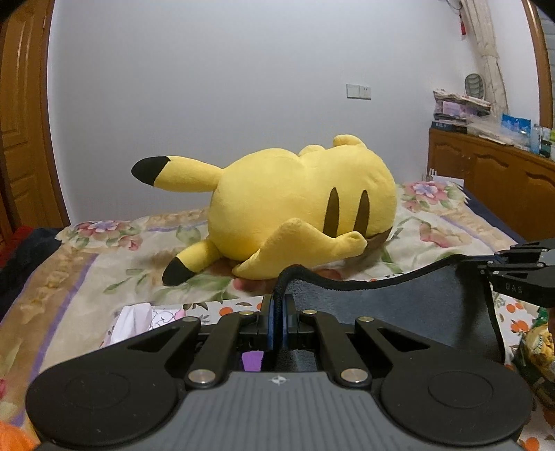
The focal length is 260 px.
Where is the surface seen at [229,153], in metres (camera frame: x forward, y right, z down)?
(1.397, -0.292, -0.500)

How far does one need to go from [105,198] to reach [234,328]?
1.693 m

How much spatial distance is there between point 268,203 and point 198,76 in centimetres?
120.3

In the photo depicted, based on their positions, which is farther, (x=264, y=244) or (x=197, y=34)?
(x=197, y=34)

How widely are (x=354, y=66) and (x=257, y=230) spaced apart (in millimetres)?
1435

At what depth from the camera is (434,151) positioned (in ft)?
5.009

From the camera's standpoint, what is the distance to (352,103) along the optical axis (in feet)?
4.515

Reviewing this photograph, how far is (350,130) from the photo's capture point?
145.5 cm

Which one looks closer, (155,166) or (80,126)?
(155,166)

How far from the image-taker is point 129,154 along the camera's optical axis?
1270 millimetres

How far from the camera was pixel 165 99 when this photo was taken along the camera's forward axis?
3.870 feet

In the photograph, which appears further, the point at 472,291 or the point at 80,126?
the point at 80,126

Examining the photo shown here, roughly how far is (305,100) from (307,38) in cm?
40.2

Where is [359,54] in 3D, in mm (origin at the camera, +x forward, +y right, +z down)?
(1235, 492, -1147)

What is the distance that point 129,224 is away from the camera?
682 mm

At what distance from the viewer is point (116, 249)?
0.559 metres

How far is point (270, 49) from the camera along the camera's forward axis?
45.73 inches
